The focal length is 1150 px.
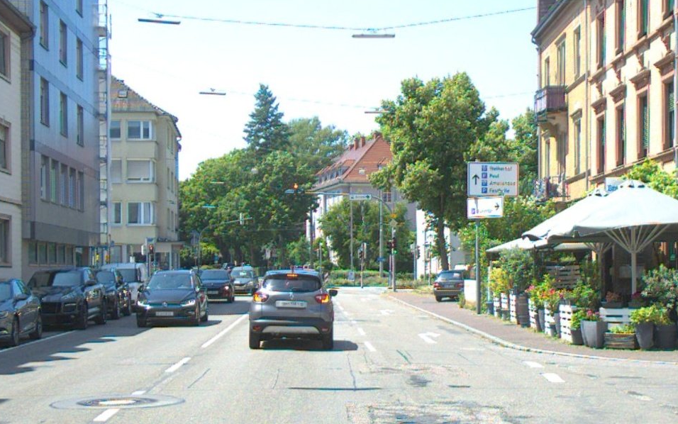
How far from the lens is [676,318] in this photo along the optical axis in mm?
25104

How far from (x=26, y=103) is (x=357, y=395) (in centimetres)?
3018

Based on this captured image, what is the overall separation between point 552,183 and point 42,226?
63.9 feet

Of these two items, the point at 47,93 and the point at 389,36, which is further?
the point at 47,93

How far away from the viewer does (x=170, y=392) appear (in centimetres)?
1472

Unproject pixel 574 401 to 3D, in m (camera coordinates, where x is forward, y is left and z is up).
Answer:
(14.35, -2.98, -2.29)

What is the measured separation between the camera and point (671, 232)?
95.0ft

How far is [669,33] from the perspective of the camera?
31.4 m

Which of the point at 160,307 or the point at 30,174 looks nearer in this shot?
the point at 160,307

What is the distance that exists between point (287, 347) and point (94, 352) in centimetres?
386

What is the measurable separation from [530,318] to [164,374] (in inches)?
680

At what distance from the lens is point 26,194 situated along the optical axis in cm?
4178

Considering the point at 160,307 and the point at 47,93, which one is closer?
the point at 160,307

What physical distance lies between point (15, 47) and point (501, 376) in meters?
28.7

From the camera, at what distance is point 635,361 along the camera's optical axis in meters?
21.6

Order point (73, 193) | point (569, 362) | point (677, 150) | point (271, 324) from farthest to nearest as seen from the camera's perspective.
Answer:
point (73, 193)
point (677, 150)
point (271, 324)
point (569, 362)

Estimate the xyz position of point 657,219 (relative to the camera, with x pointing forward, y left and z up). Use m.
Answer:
(25.49, -7.13, -0.16)

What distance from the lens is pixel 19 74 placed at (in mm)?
41397

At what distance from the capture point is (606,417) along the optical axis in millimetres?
12780

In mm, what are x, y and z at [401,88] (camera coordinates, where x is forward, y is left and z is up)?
(67386, -3672, 6824)

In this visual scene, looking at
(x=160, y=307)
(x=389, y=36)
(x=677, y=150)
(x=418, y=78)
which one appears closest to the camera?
(x=677, y=150)

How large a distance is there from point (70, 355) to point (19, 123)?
20896 mm

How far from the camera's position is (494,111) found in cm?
6804
